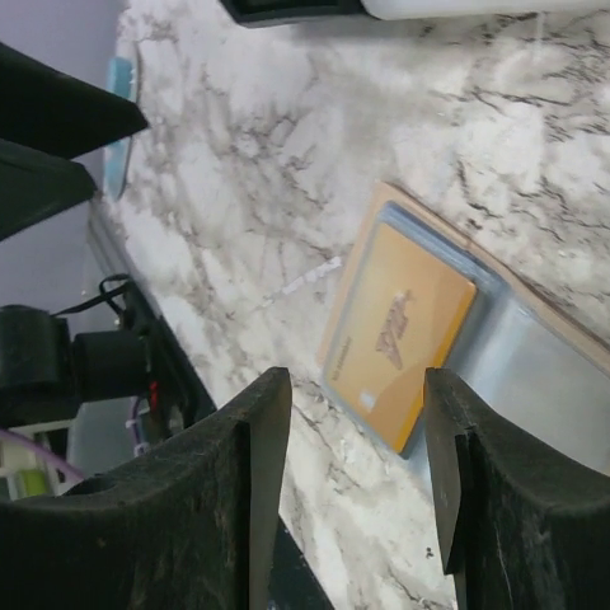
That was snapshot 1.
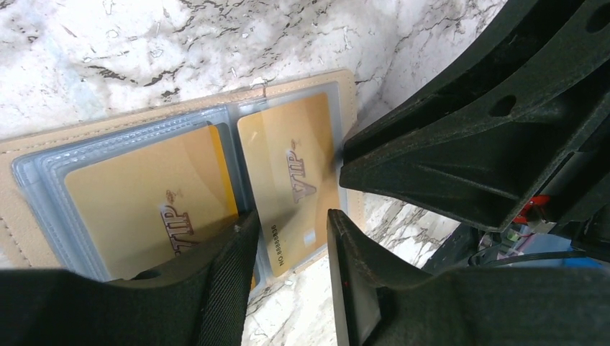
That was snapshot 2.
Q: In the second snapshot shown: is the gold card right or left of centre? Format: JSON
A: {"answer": "left"}
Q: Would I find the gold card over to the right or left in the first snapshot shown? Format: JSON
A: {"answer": "right"}
